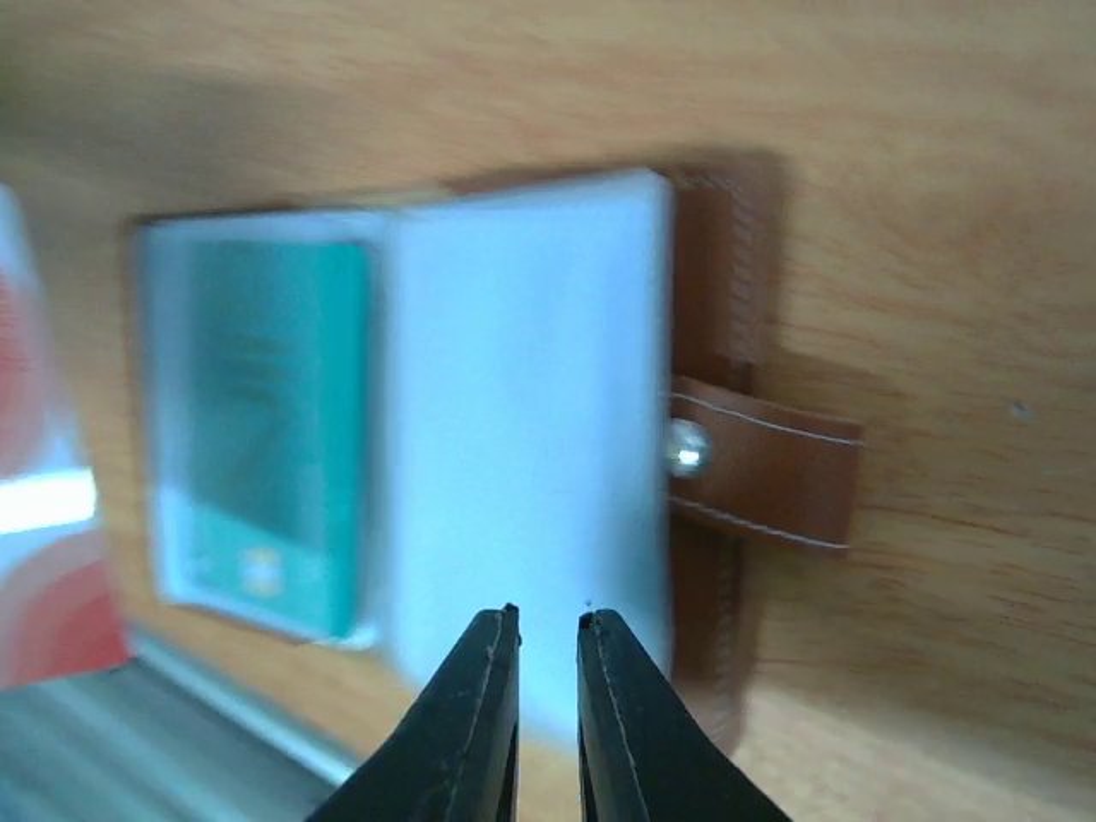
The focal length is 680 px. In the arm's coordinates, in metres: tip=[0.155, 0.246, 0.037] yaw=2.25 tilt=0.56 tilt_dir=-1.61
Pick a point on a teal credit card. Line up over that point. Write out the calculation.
Teal credit card: at (276, 358)
Spot straight below the gripper: (591, 604)
Error right in the picture ≈ -0.076 m
Error up in the picture ≈ 0.040 m
Picture right, in the arm's axes = (cos(yaw), sin(yaw)) = (cos(2.25), sin(2.25)) = (-0.628, 0.778)
Picture up, in the arm's axes = (-sin(yaw), cos(yaw)) = (-0.778, -0.628)
Move = error right × picture right + error up × picture up = -0.076 × (-0.628, 0.778) + 0.040 × (-0.778, -0.628) = (0.017, -0.084) m
Goal = tip + move = (0.155, 0.246) + (0.017, -0.084) = (0.172, 0.162) m
Distance to move = √(0.017² + (-0.084)²) = 0.086 m
Lined up to begin with (within 0.02 m)? 0.086 ≥ 0.02, so no
